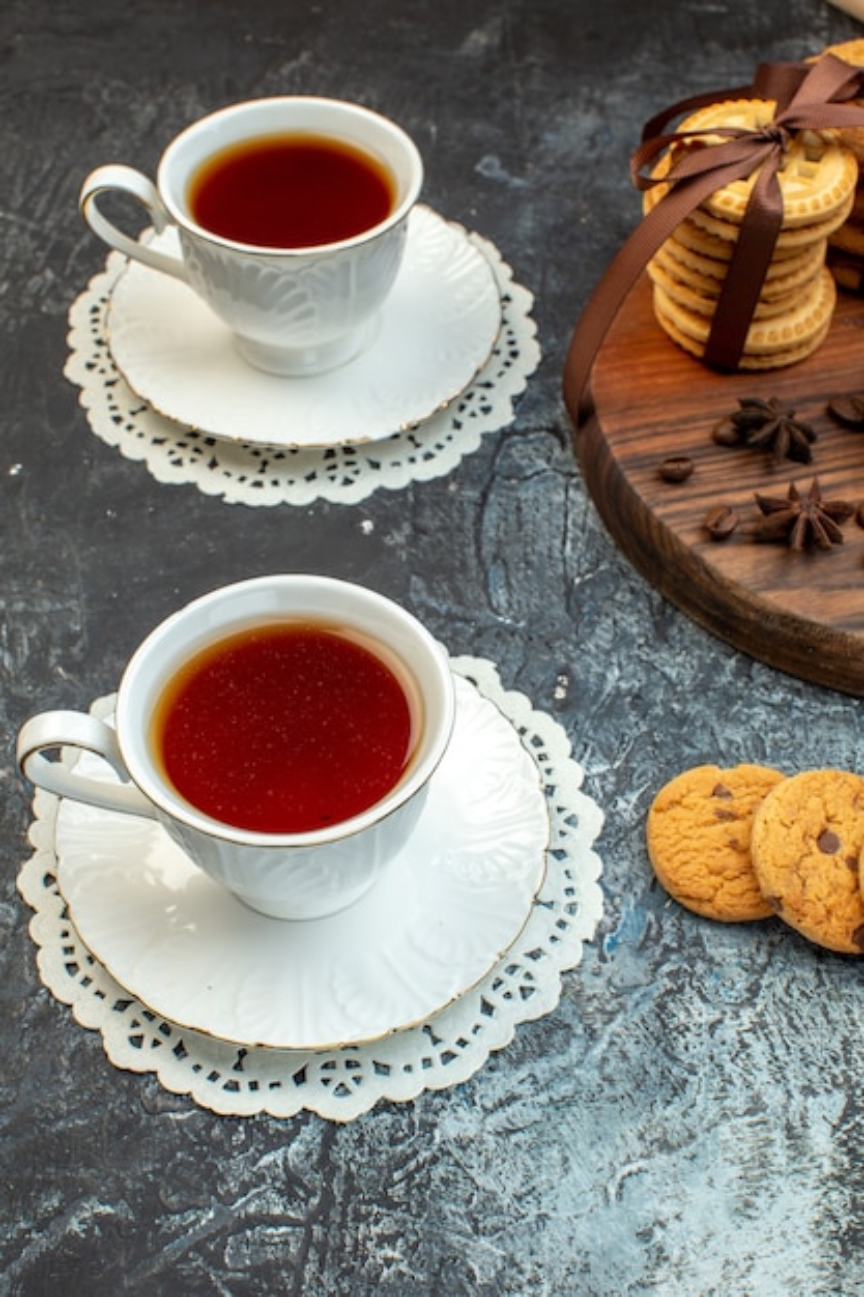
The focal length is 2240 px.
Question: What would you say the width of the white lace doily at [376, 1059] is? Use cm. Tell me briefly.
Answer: Maybe 14.5 cm.

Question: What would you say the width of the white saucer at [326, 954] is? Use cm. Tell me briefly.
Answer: Maybe 12.8 cm.

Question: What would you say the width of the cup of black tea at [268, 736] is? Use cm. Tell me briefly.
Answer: Maybe 9.2 cm.

